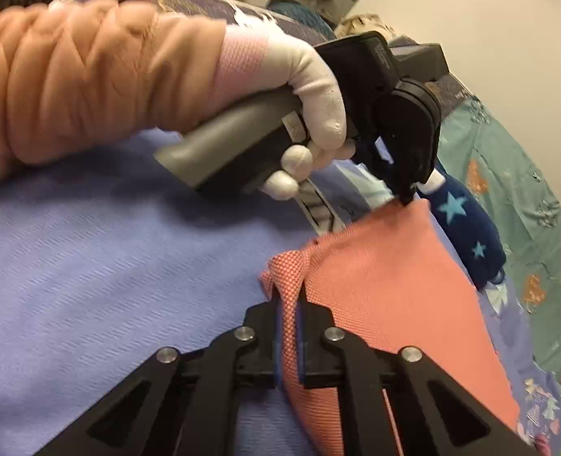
- Next: point (373,381) or point (90,221), which is closer to the camera?
= point (373,381)
- Which is farther from the spot the photo was taken from, point (264,64) or point (446,42)?
= point (446,42)
- Determine the additional camera distance of point (99,167) over point (116,344). In meters, please. A rough figure will do. Just the number.
= 0.04
- does the camera sit more than 0.09 m from point (218,179)
= yes
- Now find how far point (264,64) is from point (99,167). In meters, please. A rough figure will do. Just the number.
= 0.12
- what is distance between point (116,344) and point (218,179)
In meters, please. A rough figure will do. Just the number.
= 0.10
